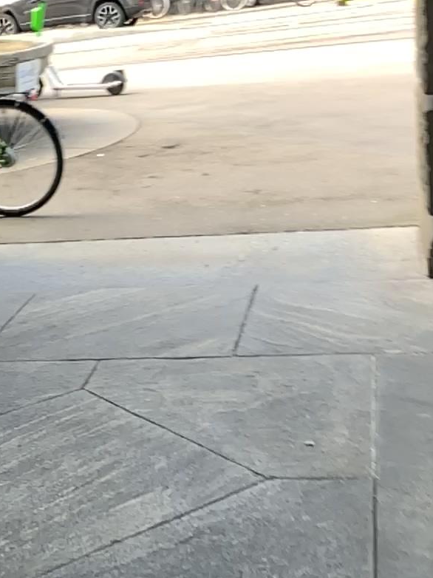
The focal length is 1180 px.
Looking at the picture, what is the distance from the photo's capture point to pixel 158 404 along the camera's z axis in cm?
379

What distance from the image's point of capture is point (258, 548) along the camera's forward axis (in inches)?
113

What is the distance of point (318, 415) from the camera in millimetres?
3621

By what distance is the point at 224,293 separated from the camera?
4.92 meters

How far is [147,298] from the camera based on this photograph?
16.1 ft

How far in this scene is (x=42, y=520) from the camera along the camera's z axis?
3.09m
